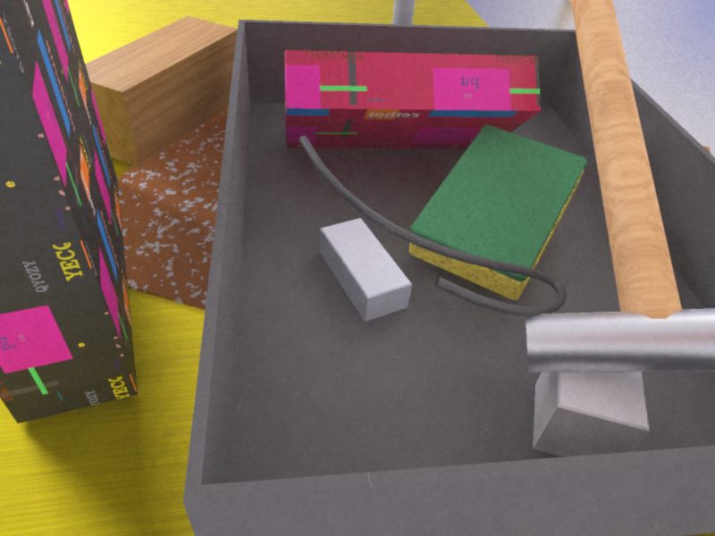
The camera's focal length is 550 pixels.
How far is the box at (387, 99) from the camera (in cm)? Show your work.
True size ≈ 17.3 cm
Endpoints: (285, 99), (539, 99)
Size in pixels = 539 - 285 = 254 px
Distance from the camera = focal length * true size / size in pixels = 550 * 17.3 / 254 = 37.5 cm
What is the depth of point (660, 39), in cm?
282.0
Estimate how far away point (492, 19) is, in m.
2.87
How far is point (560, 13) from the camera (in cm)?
300.4
